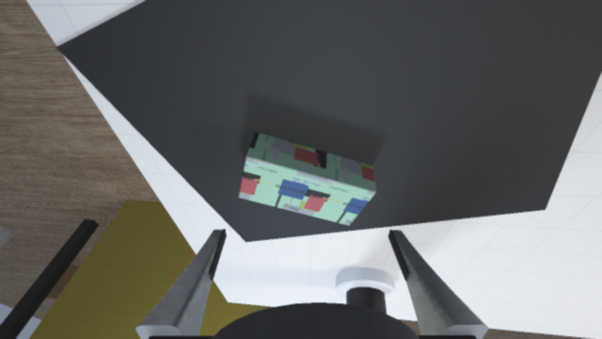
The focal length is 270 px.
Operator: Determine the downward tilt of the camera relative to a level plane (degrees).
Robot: 44°.
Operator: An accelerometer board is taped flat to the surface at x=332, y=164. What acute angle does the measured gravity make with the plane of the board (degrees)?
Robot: 0°.
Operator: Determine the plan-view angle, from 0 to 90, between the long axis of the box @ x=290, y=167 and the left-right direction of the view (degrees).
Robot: 16°.
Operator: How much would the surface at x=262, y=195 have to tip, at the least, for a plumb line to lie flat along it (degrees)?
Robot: 90°.
